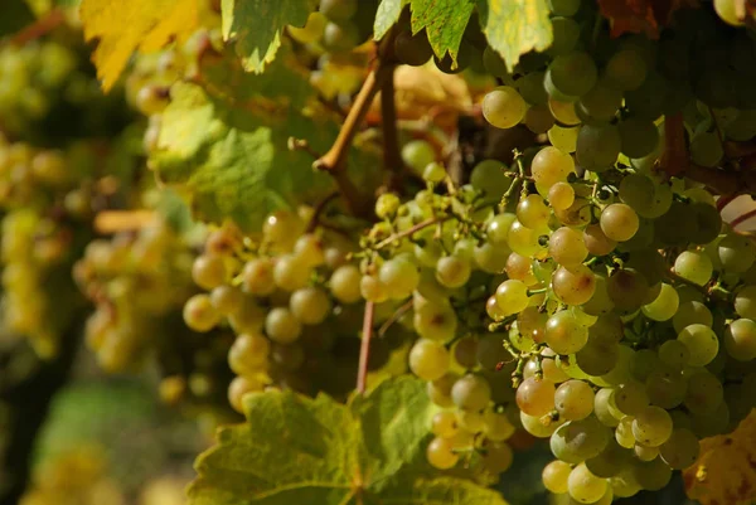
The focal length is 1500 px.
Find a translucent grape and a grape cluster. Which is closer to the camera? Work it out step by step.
Translucent grape: at (504, 107), depth ~ 42.5 cm
Grape cluster: at (285, 305), depth ~ 55.8 cm
Depths: 42.5 < 55.8
Answer: translucent grape
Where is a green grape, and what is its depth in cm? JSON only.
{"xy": [578, 440], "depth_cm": 43.1}
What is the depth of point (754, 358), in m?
0.431
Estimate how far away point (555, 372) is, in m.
0.431
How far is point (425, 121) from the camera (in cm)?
61.8
